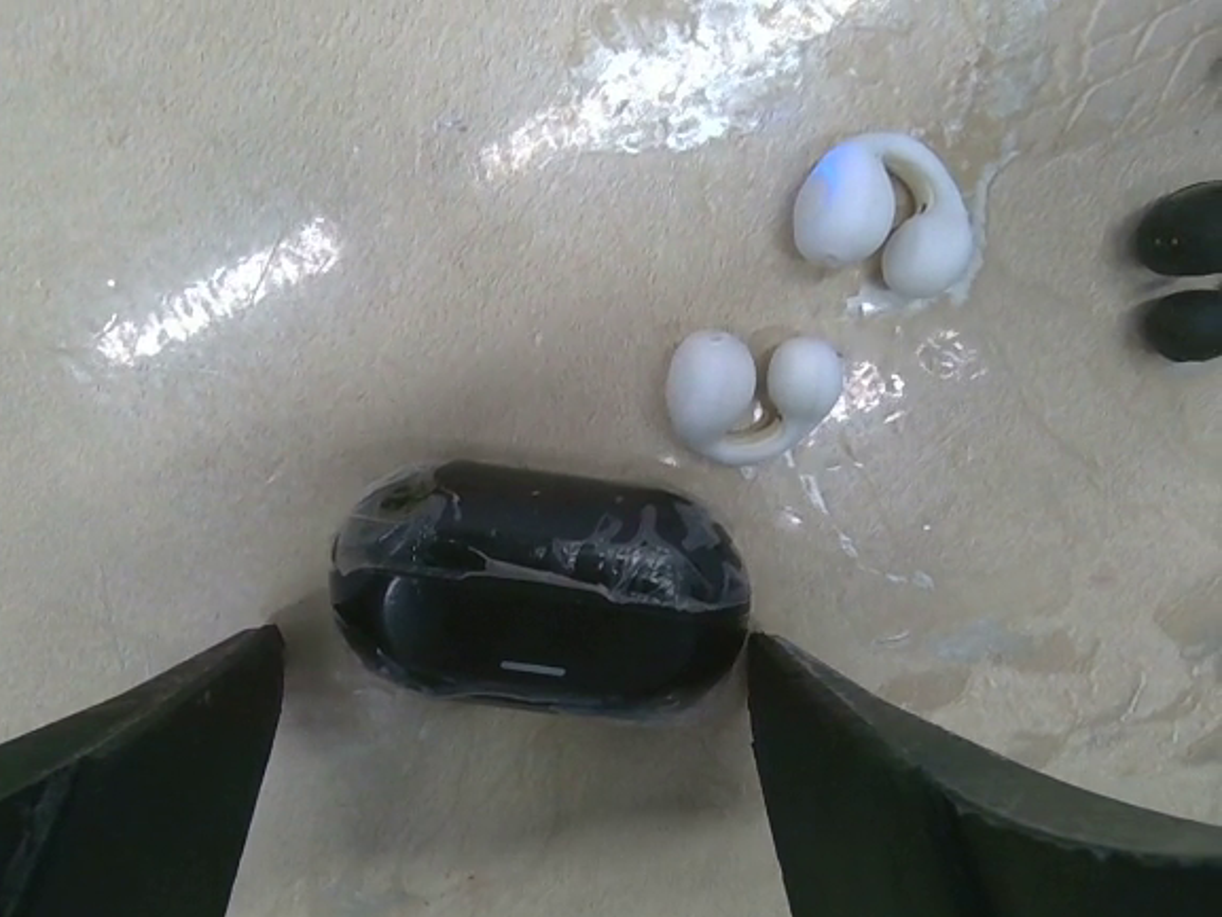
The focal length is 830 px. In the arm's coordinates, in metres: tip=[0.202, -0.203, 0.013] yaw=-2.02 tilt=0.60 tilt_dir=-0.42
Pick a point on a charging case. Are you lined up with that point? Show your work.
Charging case: at (498, 585)
Spot straight below the gripper: (512, 644)
Error right in the picture ≈ 0.000 m
Error up in the picture ≈ 0.019 m
Picture right, in the arm's axes = (cos(yaw), sin(yaw)) = (cos(-2.02), sin(-2.02)) = (-0.434, -0.901)
Picture up, in the arm's axes = (-sin(yaw), cos(yaw)) = (0.901, -0.434)
Move = error right × picture right + error up × picture up = 0.000 × (-0.434, -0.901) + 0.019 × (0.901, -0.434) = (0.017, -0.008) m
Target = tip + move = (0.202, -0.203) + (0.017, -0.008) = (0.219, -0.211) m
Length of the move = √(0.017² + (-0.008)²) = 0.019 m
Lined up (within 0.02 m)? 0.019 < 0.02, so yes
